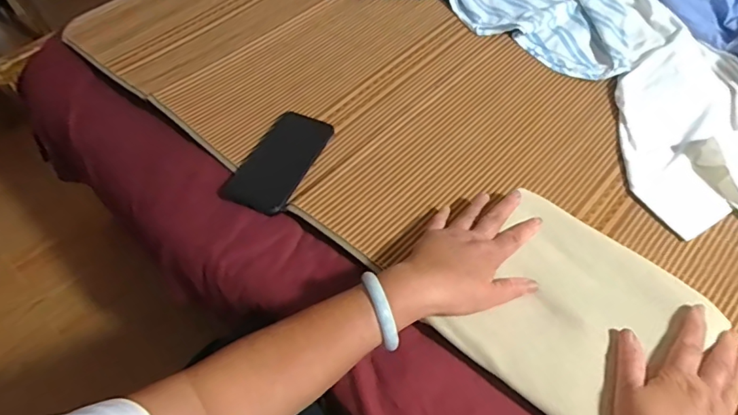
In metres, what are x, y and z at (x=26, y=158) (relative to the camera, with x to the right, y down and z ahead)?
(-0.974, -0.140, 1.425)

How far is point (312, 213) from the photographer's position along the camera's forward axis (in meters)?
0.61

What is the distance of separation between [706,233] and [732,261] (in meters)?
0.04

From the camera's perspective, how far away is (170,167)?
667 mm

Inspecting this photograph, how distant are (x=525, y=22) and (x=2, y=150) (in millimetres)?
1439

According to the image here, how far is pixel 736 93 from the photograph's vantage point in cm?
68.8

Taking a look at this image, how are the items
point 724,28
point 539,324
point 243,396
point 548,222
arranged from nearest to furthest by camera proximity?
point 243,396 → point 539,324 → point 548,222 → point 724,28

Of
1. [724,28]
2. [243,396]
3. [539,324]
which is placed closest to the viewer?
[243,396]

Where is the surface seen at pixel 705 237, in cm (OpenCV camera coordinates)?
(38.4, 3.5, 57.2)

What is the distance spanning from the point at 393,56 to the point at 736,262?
526 millimetres

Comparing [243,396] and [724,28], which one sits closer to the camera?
[243,396]

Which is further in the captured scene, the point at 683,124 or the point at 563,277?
the point at 683,124

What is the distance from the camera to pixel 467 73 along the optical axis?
0.76 metres

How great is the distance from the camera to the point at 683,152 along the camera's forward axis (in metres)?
0.64

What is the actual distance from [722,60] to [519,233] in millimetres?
464

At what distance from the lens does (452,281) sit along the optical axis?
0.46 meters

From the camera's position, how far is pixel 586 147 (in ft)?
2.16

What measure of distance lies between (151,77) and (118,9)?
214 millimetres

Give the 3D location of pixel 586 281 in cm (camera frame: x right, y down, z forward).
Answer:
(22.1, 7.5, 50.9)

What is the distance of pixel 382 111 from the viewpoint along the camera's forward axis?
2.345 feet

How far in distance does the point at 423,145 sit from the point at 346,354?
330mm

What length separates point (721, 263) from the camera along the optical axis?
1.806ft

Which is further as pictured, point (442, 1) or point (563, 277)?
point (442, 1)
